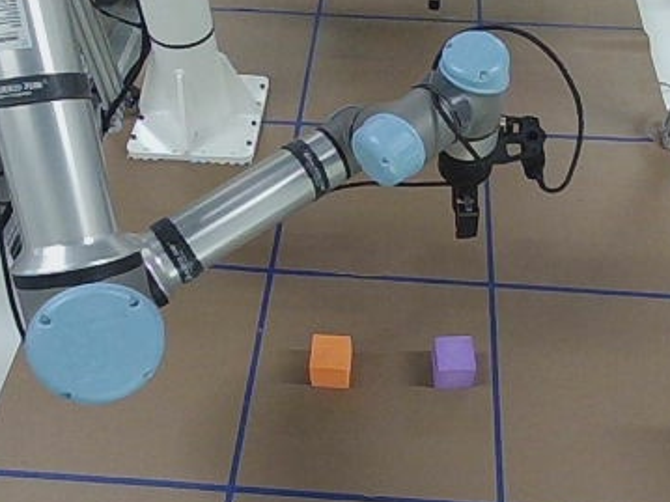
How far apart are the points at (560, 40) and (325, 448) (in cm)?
115.6
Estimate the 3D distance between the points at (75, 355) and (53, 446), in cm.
53.4
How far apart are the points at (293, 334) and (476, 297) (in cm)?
32.9
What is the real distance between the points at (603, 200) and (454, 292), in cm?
38.0
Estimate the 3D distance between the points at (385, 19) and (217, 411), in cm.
109.8
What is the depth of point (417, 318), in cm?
119.0
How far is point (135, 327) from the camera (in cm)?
61.9
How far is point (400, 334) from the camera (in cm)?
117.0
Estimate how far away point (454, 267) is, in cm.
125.8
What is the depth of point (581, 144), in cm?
144.7
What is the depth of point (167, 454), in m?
1.050
